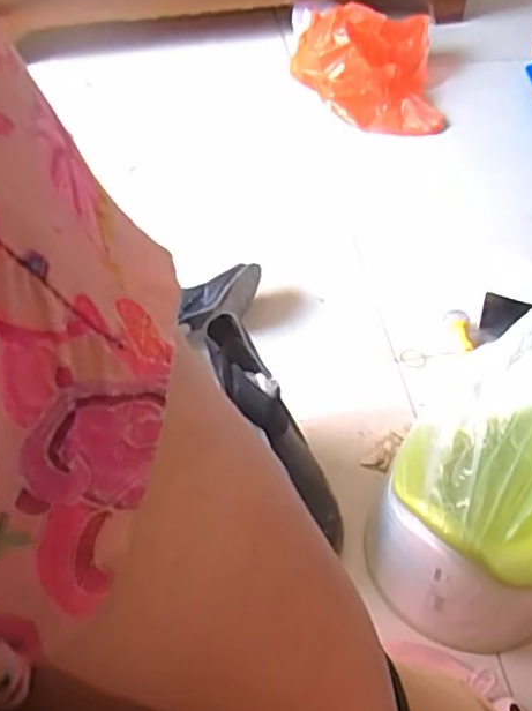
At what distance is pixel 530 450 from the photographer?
64.9 cm

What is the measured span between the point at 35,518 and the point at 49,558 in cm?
1.1

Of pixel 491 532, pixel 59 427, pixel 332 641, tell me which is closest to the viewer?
pixel 59 427

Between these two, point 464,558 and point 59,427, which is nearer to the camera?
point 59,427

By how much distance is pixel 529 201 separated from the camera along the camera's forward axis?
4.146ft

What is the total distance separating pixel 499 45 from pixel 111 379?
1748 mm

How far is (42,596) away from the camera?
15.0 cm

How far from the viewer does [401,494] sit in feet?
2.207

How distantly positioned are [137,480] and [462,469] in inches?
22.98

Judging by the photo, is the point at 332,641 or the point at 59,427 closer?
the point at 59,427

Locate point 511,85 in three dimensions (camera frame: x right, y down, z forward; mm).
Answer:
(531, -570, 1435)

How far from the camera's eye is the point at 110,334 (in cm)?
13.9

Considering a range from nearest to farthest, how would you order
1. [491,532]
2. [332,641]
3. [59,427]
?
[59,427] < [332,641] < [491,532]

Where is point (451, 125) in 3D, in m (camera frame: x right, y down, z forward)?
(0.392, -0.472, 1.406)

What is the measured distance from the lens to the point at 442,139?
4.551ft

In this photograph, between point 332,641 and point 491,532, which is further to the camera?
point 491,532

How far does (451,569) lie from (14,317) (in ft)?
1.981

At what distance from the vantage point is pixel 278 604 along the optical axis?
193 mm

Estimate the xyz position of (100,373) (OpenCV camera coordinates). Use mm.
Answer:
(-31, 4, 139)

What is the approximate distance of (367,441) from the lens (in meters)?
0.914

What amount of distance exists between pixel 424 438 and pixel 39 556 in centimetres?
64.2

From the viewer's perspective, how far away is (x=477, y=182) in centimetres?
132.7
